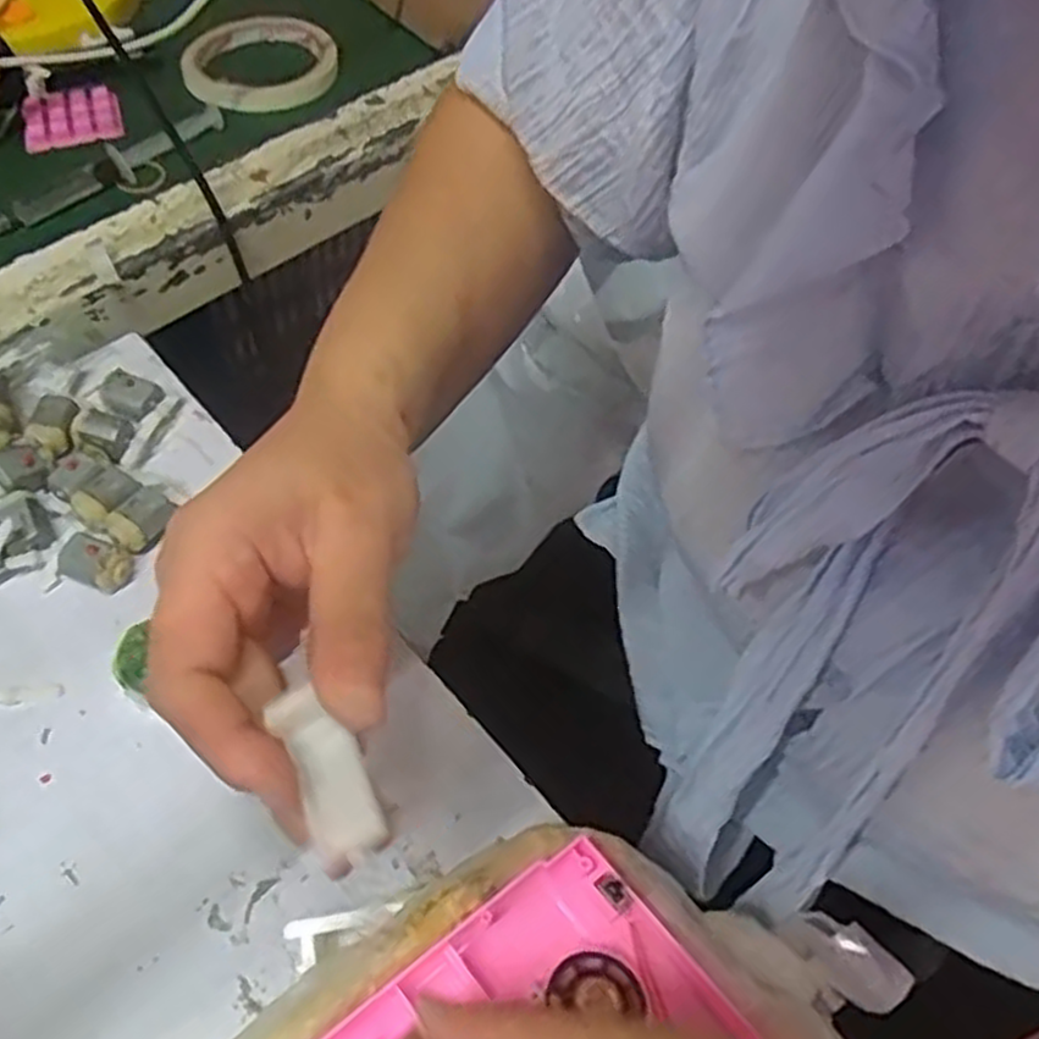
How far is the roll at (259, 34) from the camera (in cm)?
58.6
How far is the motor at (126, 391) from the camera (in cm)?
42.5
